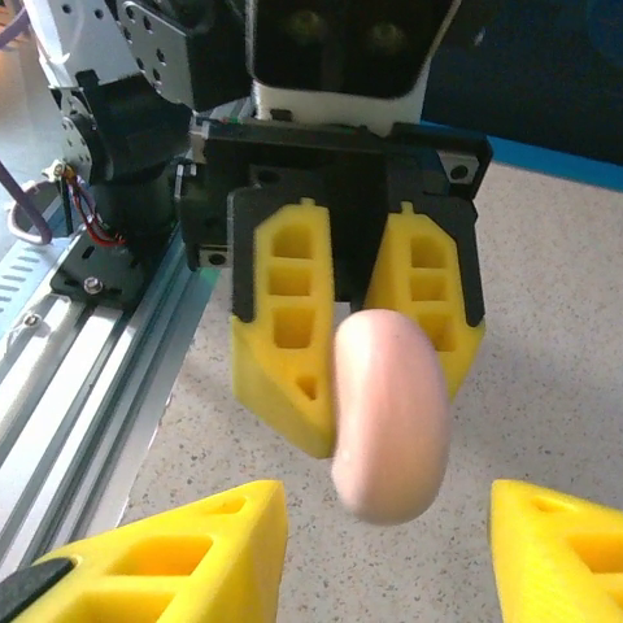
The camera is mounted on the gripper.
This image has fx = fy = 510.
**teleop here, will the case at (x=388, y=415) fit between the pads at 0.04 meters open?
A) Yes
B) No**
A)

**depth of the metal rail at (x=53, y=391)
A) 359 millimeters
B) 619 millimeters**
A)

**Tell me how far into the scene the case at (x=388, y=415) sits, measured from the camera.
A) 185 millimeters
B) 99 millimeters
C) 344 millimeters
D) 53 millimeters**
B)

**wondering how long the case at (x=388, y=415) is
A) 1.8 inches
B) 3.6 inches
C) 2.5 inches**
A)

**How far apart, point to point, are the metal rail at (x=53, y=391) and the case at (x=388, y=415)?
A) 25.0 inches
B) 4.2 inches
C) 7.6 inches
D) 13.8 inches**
D)

